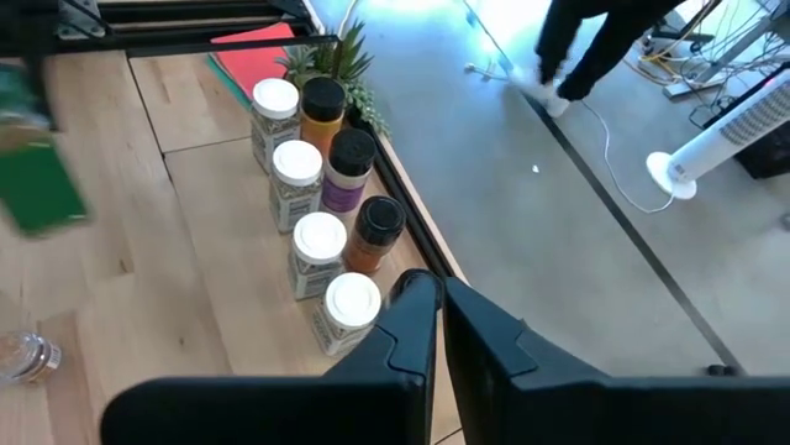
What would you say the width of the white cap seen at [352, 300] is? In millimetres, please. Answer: 44 mm
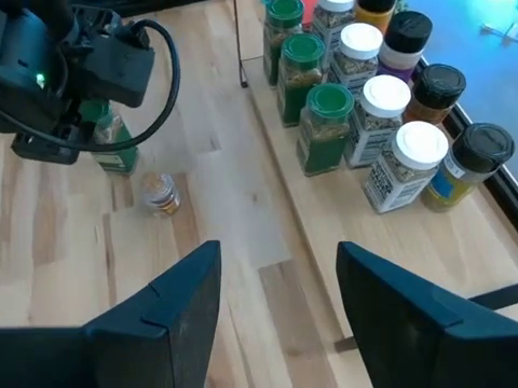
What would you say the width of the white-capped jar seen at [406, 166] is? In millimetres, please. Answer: 53 mm
